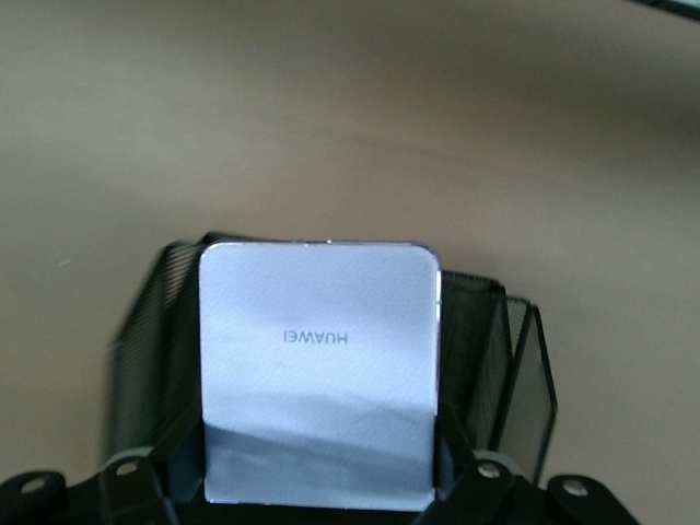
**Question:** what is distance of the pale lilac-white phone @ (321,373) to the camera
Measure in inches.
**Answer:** 5.7 in

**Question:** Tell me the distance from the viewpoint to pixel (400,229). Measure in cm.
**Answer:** 33.9 cm

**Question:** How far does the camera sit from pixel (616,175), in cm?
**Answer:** 33.9 cm

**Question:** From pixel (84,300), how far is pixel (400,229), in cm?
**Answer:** 26.1 cm

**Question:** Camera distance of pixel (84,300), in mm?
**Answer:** 339 mm

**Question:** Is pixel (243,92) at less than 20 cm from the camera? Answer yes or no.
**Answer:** no

